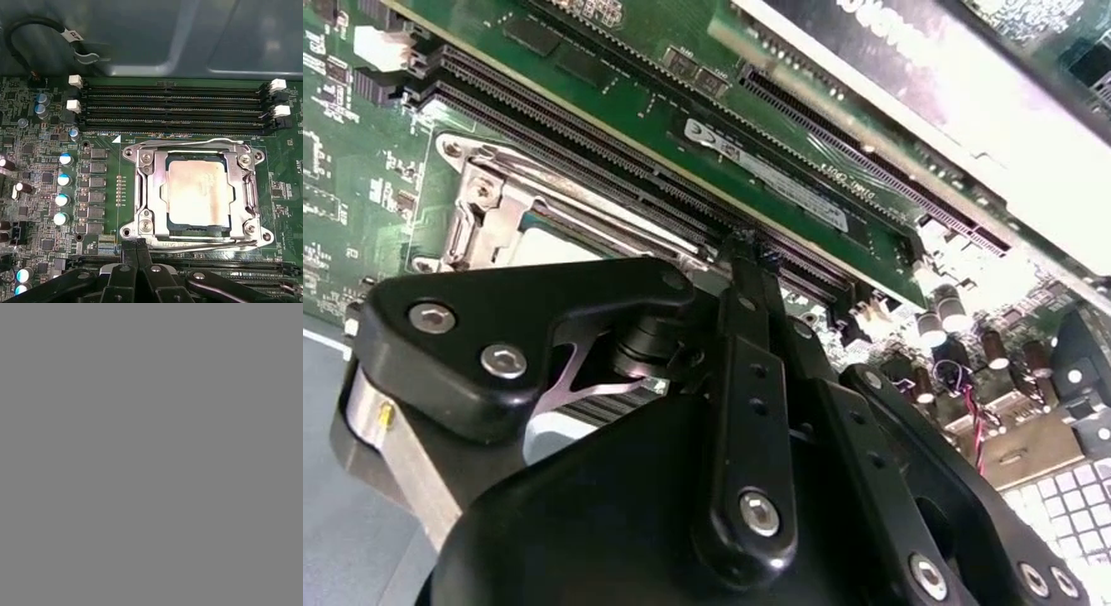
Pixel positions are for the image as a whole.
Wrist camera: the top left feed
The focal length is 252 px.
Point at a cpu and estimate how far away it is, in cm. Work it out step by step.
Pixel: (199, 193)
Edge pixels: (166, 193), (232, 193)
Size in pixels = 232 - 166 = 66 px
Real size ≈ 4.5 cm
Depth = focal length × real size / size in pixels = 252 × 4.5 / 66 = 17.2 cm
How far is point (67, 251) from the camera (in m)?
0.167
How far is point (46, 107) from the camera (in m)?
0.190
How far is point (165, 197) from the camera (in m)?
0.169
